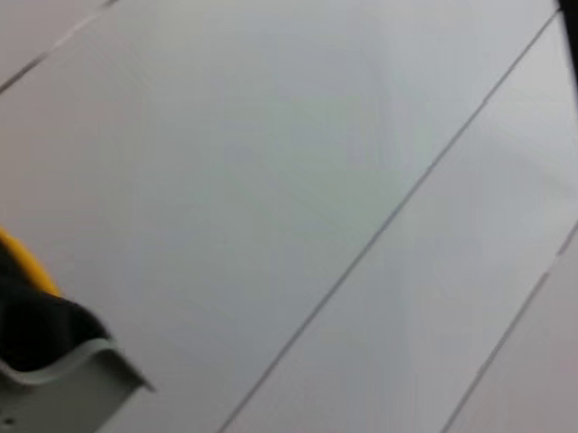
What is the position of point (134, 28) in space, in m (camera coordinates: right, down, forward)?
(-0.134, -0.164, 0.564)

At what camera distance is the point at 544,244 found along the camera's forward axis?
44.14 inches

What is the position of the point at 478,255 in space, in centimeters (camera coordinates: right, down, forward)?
(28.6, 5.9, 99.1)

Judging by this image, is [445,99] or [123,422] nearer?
[123,422]

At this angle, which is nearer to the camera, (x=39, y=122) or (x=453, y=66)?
(x=39, y=122)

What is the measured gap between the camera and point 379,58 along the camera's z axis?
2.518ft

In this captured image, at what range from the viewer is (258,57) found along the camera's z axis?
652 millimetres

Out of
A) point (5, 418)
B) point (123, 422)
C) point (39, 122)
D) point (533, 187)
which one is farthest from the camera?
point (533, 187)

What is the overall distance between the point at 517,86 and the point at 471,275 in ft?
0.944

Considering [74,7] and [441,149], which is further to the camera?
[441,149]

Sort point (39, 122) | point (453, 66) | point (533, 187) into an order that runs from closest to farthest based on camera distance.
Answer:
point (39, 122)
point (453, 66)
point (533, 187)

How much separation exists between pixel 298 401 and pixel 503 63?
0.550 m

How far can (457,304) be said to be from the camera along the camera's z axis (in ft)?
3.210

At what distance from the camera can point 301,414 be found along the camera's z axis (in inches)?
31.42

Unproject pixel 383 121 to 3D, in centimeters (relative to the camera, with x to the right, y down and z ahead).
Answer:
(11.4, -11.6, 79.3)

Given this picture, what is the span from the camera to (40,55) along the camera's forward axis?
0.519 meters

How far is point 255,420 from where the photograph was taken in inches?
29.48

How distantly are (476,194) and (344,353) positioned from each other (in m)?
0.315

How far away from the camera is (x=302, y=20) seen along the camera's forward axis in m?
0.681

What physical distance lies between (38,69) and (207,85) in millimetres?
159

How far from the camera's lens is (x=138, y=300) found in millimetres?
614

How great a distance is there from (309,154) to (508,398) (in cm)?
55.7

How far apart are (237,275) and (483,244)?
0.466m
